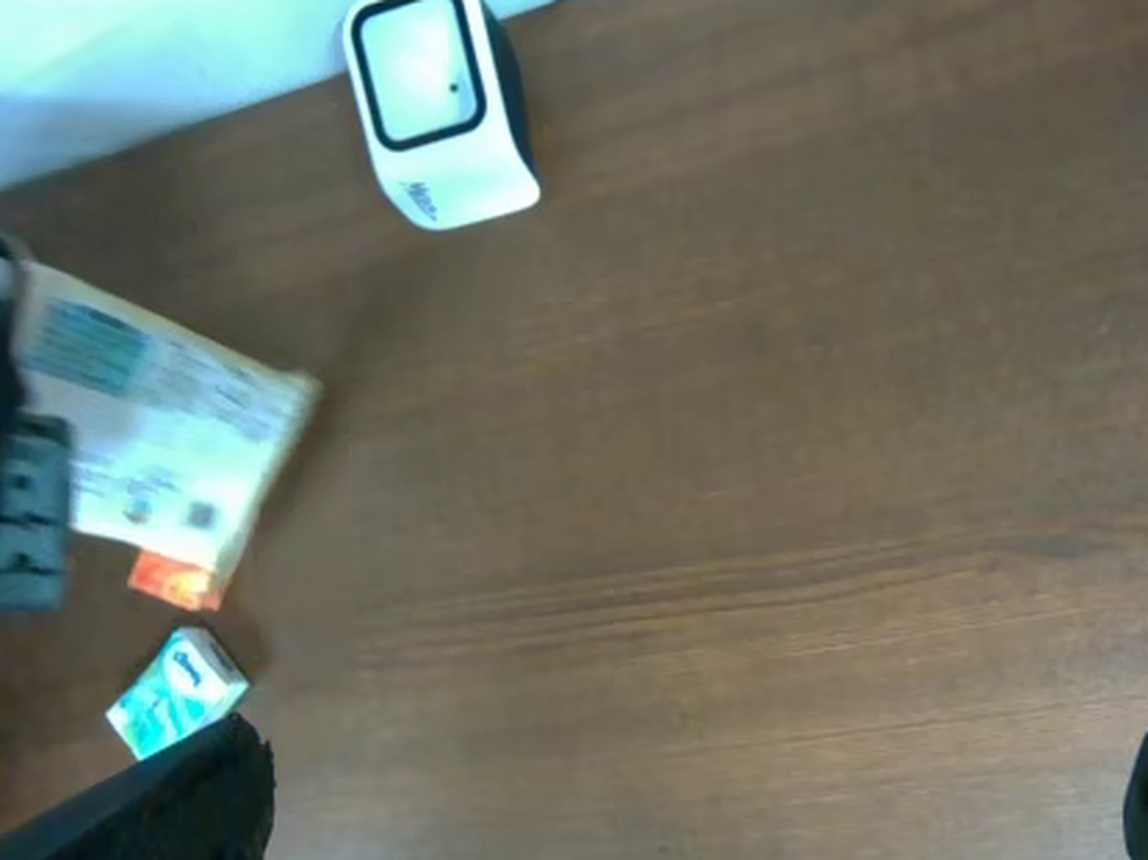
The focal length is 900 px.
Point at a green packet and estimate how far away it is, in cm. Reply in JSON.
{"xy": [189, 689], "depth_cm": 54.6}
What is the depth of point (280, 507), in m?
0.585
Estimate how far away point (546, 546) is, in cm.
53.6
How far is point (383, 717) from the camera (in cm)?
54.2
